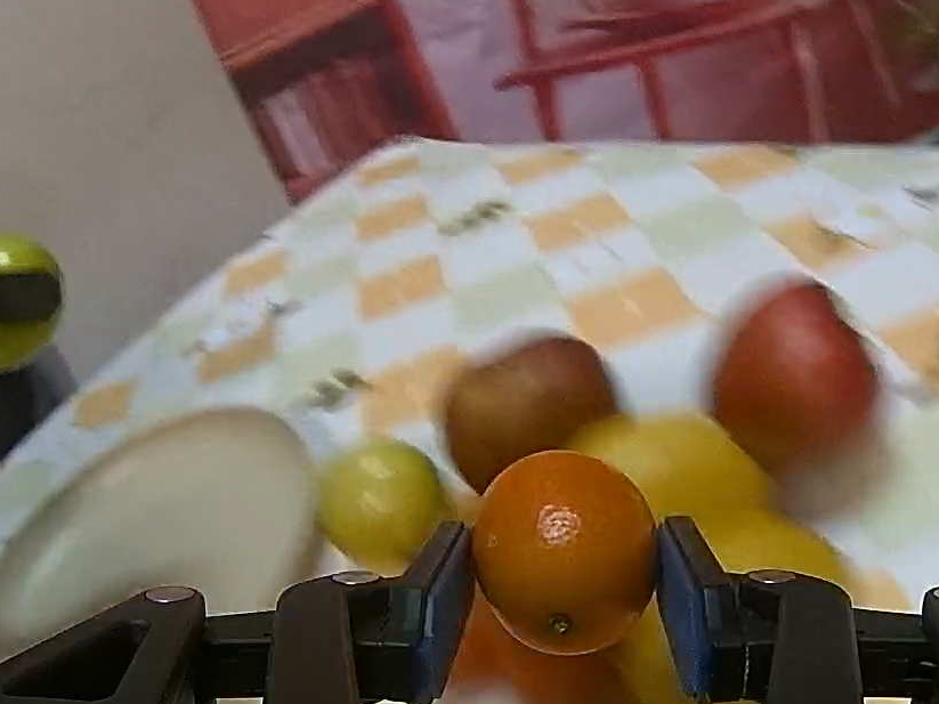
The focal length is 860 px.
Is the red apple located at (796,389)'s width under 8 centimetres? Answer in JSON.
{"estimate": true}
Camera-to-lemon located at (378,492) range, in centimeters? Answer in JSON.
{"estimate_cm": 29.2}
